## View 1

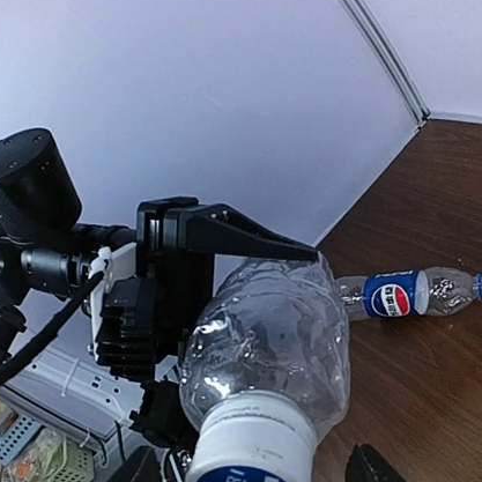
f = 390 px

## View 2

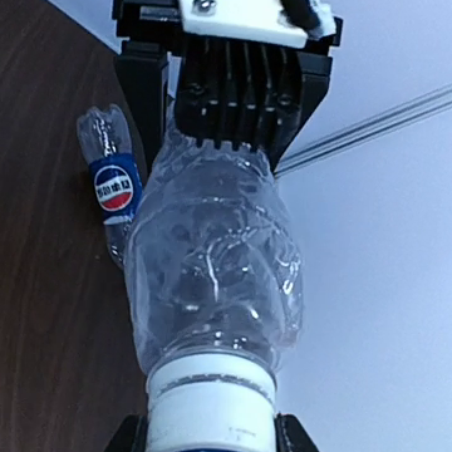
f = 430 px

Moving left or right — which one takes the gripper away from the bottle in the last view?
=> Right
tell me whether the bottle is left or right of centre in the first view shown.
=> Right
